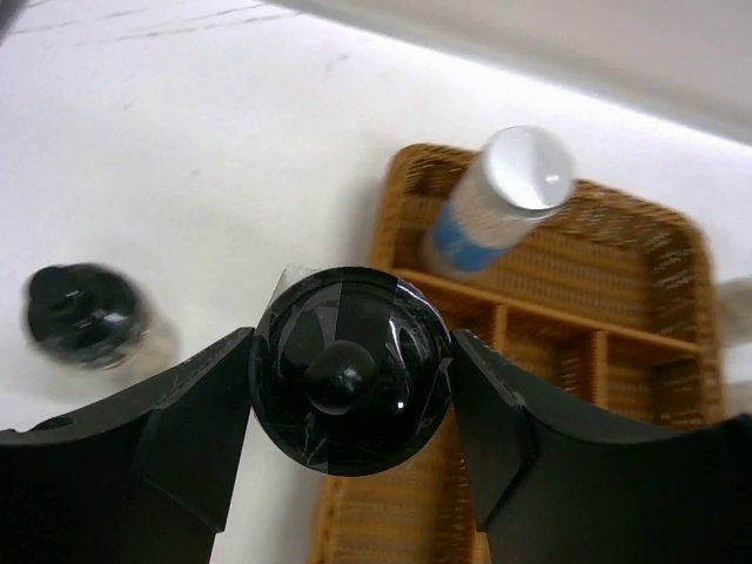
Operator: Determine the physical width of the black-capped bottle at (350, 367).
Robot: Looks like 2.2 inches.
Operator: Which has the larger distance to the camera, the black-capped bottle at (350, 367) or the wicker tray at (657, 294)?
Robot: The wicker tray, it's more distant.
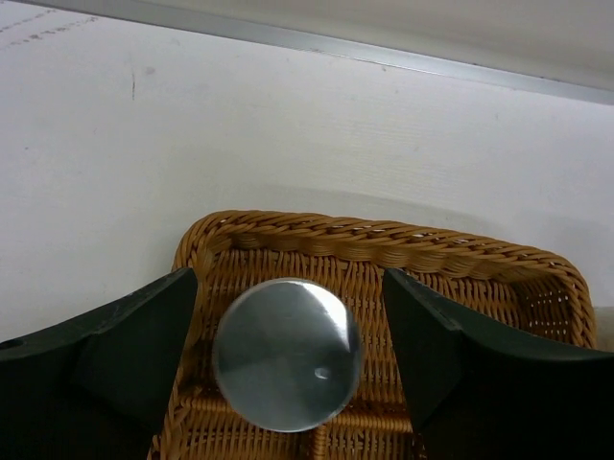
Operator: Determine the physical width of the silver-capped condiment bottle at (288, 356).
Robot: Looks like 2.3 inches.
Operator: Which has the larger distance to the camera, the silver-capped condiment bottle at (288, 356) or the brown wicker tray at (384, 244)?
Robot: The brown wicker tray, it's more distant.
